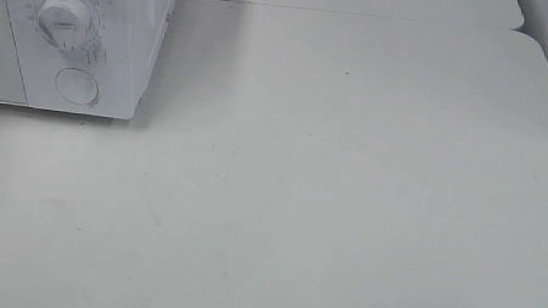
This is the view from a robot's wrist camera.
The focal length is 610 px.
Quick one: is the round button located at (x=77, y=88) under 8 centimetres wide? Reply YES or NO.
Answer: YES
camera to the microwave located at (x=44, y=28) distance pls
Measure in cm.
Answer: 45
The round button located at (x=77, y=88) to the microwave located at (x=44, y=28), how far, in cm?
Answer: 7
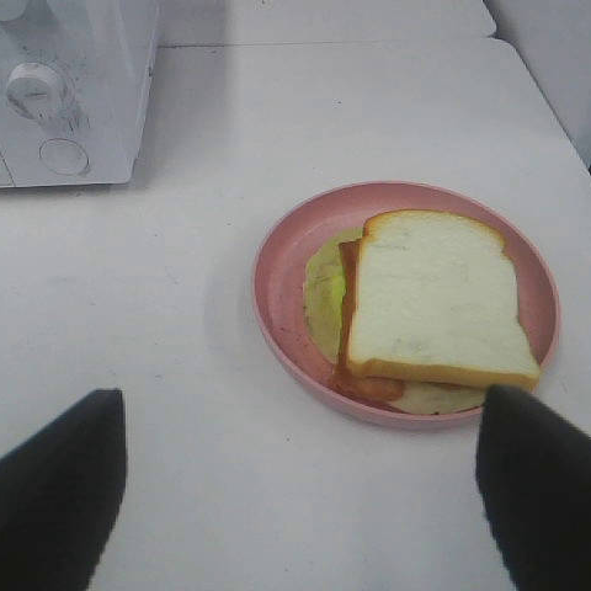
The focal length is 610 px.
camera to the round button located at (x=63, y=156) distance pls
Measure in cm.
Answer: 48
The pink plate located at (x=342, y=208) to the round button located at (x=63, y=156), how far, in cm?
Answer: 22
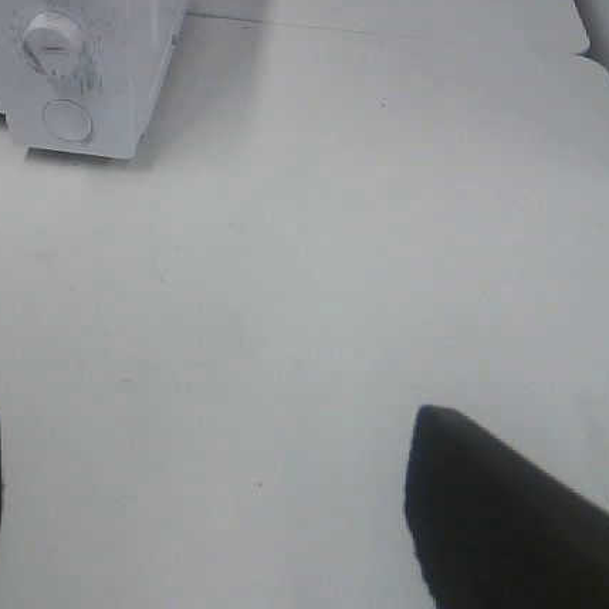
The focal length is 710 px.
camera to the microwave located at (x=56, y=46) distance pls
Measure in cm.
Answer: 44
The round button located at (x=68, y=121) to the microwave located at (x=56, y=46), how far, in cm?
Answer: 7
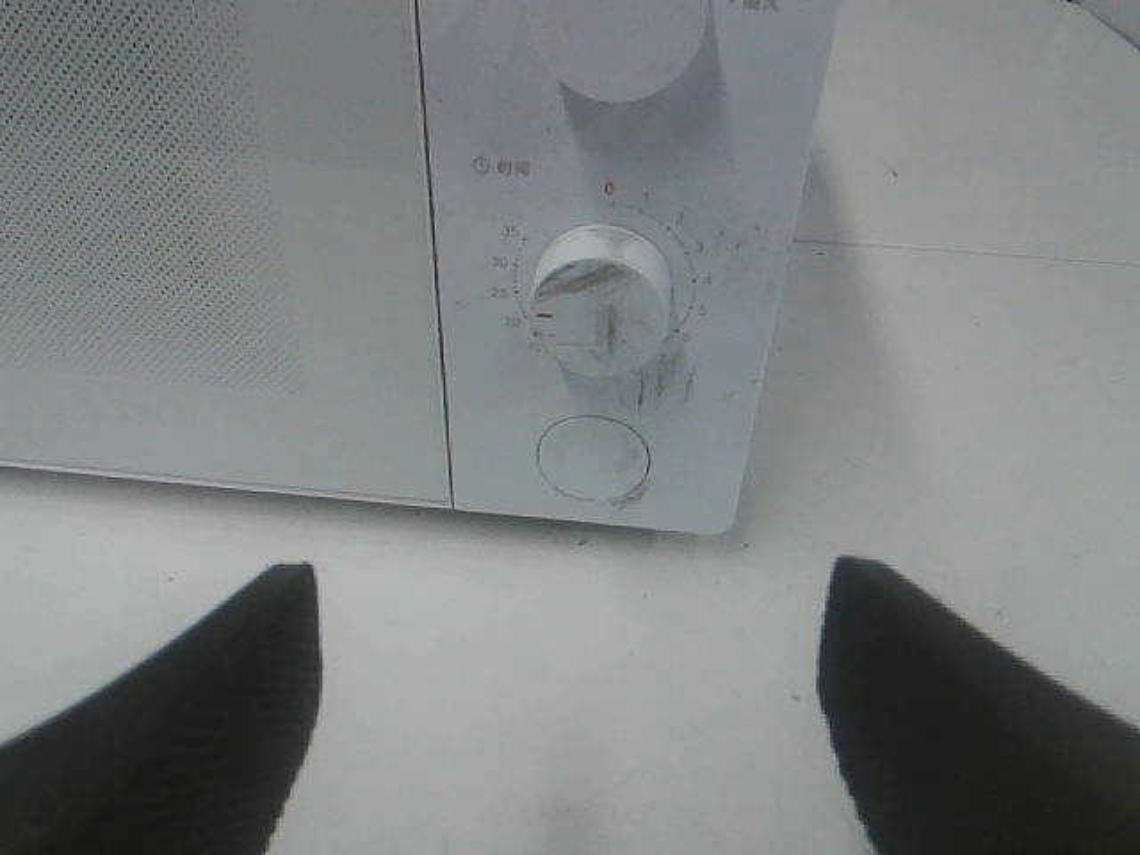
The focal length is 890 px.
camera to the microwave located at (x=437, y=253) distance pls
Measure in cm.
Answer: 24
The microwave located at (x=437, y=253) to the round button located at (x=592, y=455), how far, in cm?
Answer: 8
